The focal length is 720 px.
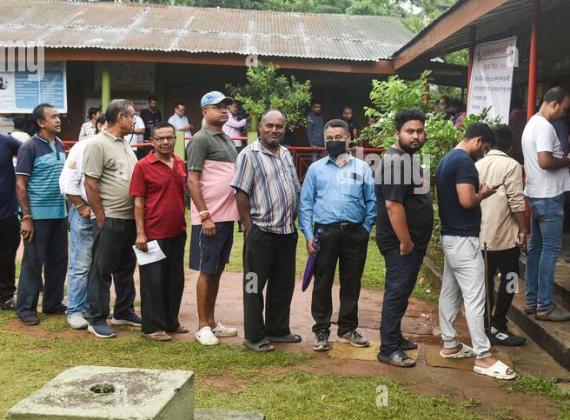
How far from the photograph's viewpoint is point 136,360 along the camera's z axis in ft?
18.5

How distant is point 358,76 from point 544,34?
22.8ft

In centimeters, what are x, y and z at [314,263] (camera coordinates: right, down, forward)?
(25, 44, 602)

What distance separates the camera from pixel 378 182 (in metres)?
6.01

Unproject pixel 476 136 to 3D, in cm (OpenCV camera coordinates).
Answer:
(144, -55, 526)

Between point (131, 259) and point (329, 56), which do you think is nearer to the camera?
point (131, 259)

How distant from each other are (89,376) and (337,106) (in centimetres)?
1555

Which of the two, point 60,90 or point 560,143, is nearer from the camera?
point 560,143

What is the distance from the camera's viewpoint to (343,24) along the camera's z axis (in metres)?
20.2

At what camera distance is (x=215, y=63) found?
15.7 metres

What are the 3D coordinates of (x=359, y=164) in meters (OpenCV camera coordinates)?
(0.62, -0.37, 5.89)

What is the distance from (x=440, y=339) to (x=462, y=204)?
5.61 feet

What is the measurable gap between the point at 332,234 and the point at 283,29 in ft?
46.5

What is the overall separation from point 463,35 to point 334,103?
7.16 metres

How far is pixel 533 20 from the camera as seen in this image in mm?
7868

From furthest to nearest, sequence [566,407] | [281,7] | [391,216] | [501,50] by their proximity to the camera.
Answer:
[281,7], [501,50], [391,216], [566,407]

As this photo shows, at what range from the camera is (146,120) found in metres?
15.2

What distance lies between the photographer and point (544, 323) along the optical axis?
18.8 ft

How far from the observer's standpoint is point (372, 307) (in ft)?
24.8

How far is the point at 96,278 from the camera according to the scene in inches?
251

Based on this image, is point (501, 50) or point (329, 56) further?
point (329, 56)

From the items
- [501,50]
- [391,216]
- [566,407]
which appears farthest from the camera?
[501,50]

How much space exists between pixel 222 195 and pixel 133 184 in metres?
0.72
